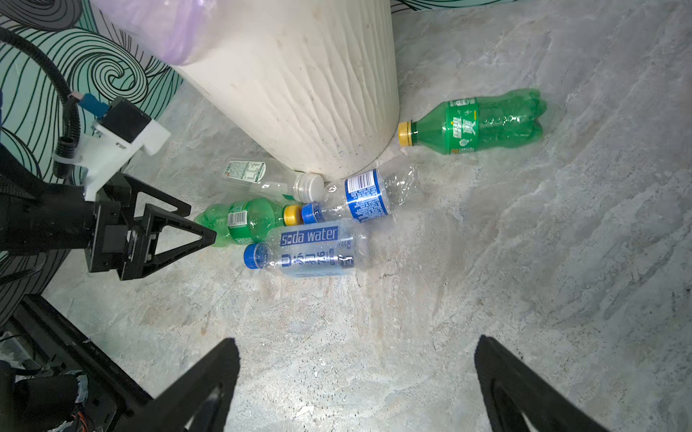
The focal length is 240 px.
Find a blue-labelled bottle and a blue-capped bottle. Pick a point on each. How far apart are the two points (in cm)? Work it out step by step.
Blue-labelled bottle: pixel (318, 249), depth ≈ 27.4 cm
Blue-capped bottle: pixel (363, 197), depth ≈ 28.5 cm
Difference in the image plane ≈ 7.6 cm
Depth difference = 28.5 - 27.4 = 1.1 cm
Distance = √(difference in the image plane² + depth difference²) = √(7.6² + 1.1²) = 7.7 cm
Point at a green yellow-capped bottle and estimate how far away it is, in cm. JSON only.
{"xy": [467, 125], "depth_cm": 27.7}
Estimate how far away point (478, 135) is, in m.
0.280
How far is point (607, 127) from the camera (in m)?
0.284
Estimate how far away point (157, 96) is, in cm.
64.6
